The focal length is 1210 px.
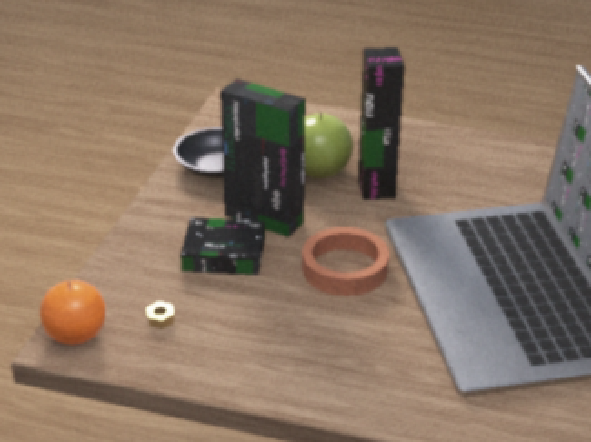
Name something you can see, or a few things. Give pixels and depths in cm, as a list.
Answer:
- laptop (557,262): 136.6 cm
- box (262,155): 138.0 cm

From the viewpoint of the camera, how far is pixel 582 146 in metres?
1.358

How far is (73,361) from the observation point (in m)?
1.247

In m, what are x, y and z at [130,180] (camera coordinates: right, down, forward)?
(-0.389, -0.094, 2.864)

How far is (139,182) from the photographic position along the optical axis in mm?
2858

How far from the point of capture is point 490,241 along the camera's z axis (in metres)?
1.400

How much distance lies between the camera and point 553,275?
53.00 inches

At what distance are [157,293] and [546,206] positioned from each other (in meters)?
0.481

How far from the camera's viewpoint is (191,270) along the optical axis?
1368 millimetres

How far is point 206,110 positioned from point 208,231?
0.327 m

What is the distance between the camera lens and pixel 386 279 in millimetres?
1361

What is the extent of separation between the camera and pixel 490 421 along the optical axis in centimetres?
117.6

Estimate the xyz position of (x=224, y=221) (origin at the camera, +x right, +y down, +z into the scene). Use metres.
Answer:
(-0.082, 0.000, 1.409)

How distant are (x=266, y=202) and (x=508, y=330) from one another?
0.326 metres
